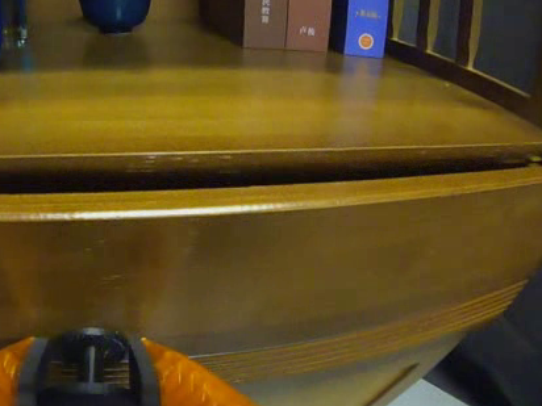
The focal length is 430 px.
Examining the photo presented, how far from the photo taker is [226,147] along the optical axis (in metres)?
0.143

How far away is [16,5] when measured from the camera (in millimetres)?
250

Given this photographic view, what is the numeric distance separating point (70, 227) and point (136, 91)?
11.1 centimetres

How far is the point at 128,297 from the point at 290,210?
0.180 feet

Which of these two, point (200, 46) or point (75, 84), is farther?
point (200, 46)

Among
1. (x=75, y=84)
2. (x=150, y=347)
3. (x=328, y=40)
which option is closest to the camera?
(x=150, y=347)

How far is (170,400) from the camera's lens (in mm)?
100

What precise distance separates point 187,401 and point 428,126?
17.1cm

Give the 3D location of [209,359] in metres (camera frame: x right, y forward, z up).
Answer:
(-0.018, 0.149, -0.066)

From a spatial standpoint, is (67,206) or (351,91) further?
(351,91)

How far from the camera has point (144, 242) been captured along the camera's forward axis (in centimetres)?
11.0

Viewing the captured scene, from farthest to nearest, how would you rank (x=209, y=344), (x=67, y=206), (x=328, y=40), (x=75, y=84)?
1. (x=328, y=40)
2. (x=75, y=84)
3. (x=209, y=344)
4. (x=67, y=206)

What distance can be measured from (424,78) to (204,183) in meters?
0.238

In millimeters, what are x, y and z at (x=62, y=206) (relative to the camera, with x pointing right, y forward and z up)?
(-52, 100, -2)

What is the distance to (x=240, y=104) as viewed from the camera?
0.613 ft

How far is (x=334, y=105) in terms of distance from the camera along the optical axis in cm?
20.4

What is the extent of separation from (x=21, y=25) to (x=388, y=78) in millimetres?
280

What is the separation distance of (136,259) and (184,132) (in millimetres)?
61

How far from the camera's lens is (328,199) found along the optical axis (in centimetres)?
12.7

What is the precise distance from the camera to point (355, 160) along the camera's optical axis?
0.527ft

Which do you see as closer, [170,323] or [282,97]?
[170,323]

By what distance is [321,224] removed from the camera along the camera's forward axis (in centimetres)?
12.9

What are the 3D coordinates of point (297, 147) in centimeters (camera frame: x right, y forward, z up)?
(1.0, 15.3, 2.2)
